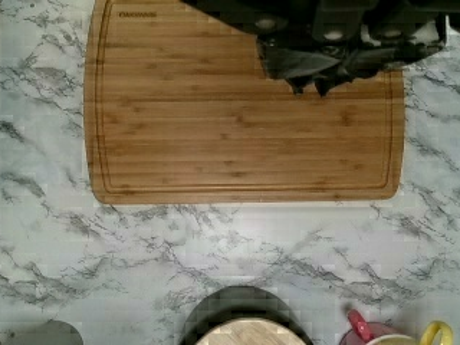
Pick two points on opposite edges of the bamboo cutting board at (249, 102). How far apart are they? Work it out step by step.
True span ≈ 42.0 cm
Endpoints: (85, 102), (403, 102)
Span in the image = 403 − 85 = 318 px
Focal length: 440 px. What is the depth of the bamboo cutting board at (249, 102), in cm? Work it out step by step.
Depth = focal length × true span / span in the image = 440 × 42.0 / 318 = 58.1 cm
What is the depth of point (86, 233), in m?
0.585
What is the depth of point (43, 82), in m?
0.606
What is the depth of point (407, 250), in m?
0.591
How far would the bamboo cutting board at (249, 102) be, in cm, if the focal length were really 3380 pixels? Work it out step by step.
Depth = focal length × true span / span in the image = 3380 × 42.0 / 318 = 446.4 cm
